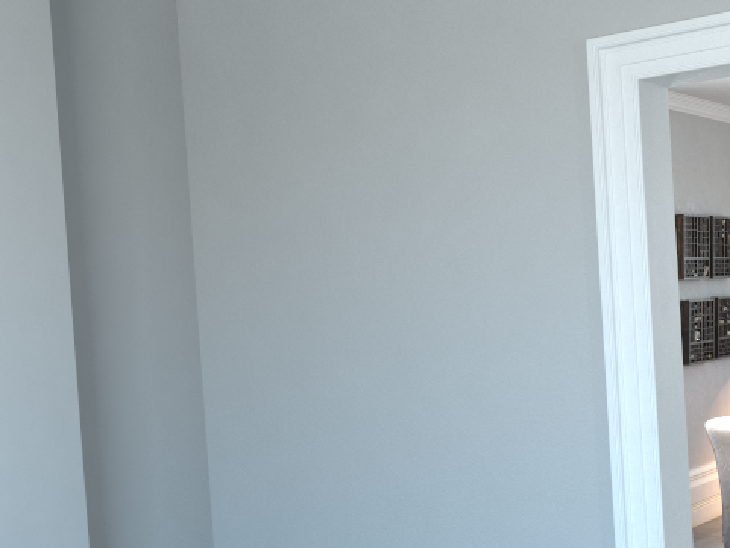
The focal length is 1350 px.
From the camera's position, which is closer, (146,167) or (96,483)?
(96,483)

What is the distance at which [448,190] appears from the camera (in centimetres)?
426

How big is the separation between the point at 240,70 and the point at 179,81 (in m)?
0.27

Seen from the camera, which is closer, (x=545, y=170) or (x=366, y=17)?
(x=545, y=170)

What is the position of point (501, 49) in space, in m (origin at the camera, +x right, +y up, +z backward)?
(0.40, 0.67, -4.17)

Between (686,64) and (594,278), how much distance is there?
25.1 inches

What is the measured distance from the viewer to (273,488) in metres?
4.63

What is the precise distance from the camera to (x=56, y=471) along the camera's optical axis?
378cm

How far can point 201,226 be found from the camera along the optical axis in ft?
15.7

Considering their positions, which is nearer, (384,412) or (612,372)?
(612,372)

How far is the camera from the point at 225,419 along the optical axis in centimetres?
475

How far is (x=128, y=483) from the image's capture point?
4.43m

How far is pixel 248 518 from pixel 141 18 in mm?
1780

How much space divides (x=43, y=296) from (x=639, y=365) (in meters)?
1.71

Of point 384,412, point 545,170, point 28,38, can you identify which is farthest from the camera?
point 384,412

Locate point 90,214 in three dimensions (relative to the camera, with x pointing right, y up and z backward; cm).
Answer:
(-90, 20, -438)

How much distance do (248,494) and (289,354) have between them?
532mm

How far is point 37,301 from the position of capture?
12.4 ft

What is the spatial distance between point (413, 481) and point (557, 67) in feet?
4.43

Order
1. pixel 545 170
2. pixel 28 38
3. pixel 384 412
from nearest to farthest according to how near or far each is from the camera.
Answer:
pixel 28 38 < pixel 545 170 < pixel 384 412

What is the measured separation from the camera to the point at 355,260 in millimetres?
4449

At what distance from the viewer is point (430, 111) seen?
4298 mm

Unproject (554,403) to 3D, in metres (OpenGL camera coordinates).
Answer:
(0.56, -0.39, -4.08)
